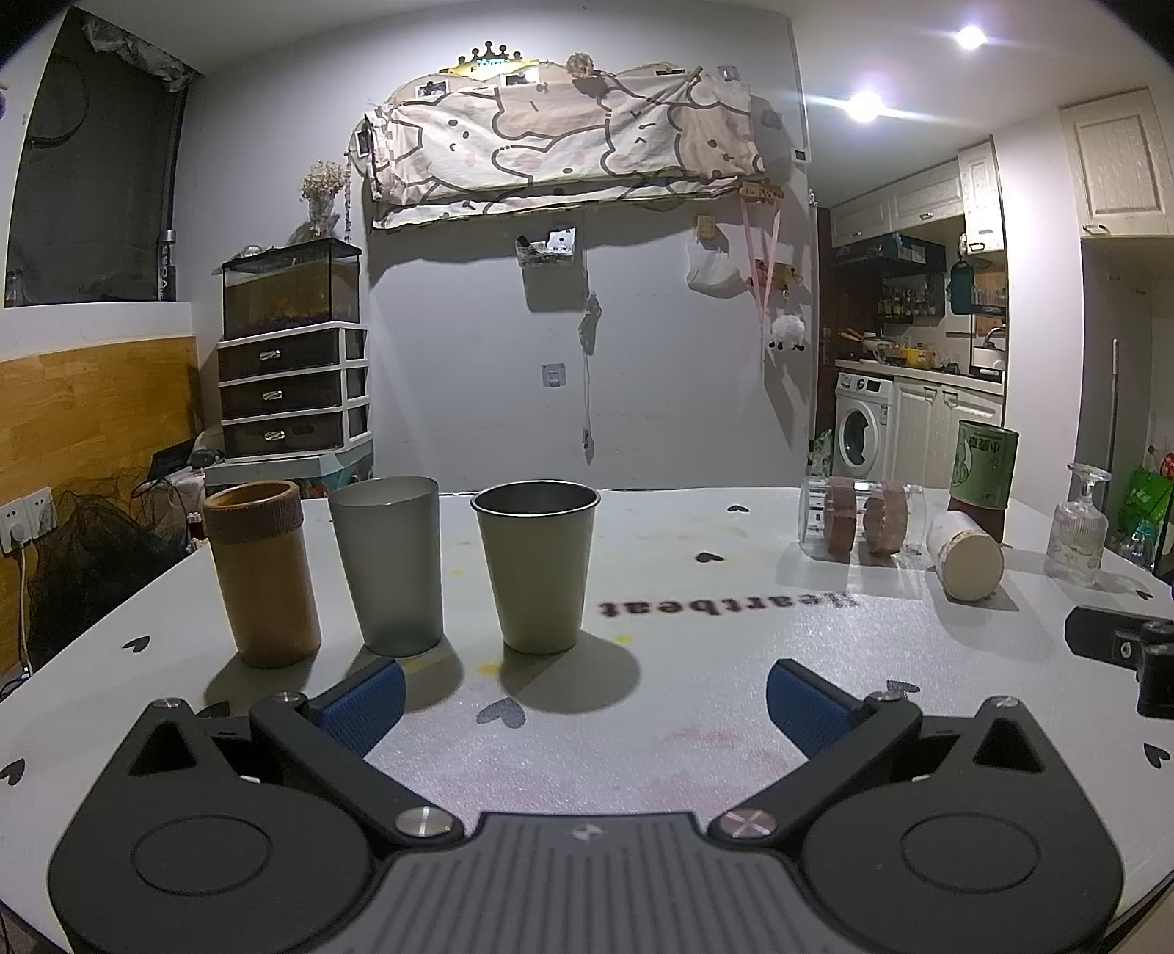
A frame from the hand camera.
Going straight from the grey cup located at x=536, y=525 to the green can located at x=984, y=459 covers 18 inches.
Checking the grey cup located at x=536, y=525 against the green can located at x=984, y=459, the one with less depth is the grey cup.
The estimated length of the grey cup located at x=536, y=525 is 5 inches.
